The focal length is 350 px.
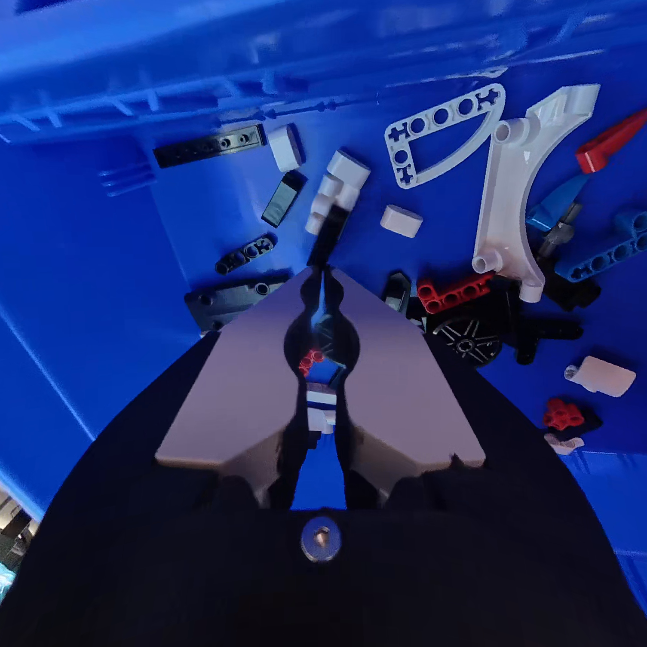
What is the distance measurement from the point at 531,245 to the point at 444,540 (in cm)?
12.5

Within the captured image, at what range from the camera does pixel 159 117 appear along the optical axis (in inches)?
3.36

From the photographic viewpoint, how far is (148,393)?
0.08 meters

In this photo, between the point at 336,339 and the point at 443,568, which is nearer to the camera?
the point at 443,568

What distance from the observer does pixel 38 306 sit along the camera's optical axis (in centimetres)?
11.3

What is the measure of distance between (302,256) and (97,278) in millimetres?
83

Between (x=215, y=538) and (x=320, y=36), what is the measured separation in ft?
0.23

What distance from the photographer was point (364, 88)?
9.4cm

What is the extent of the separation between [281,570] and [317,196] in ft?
0.40

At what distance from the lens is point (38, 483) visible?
0.12 meters

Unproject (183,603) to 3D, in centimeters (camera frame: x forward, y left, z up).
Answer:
(4.6, 1.8, -3.5)

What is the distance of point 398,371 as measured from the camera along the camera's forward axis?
0.09m

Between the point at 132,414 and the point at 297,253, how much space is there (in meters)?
0.10

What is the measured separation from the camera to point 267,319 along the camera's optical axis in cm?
10.2

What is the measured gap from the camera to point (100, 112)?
7.5cm

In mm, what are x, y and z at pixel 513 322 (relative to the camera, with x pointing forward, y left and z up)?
(142, -78, 1)

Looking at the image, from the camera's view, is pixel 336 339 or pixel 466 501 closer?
pixel 466 501

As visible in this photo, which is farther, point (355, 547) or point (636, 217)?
point (636, 217)

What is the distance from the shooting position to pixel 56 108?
0.06m

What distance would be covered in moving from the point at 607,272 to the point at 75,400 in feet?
0.69

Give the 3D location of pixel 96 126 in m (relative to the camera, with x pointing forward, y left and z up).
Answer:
(0.086, 0.058, 0.051)
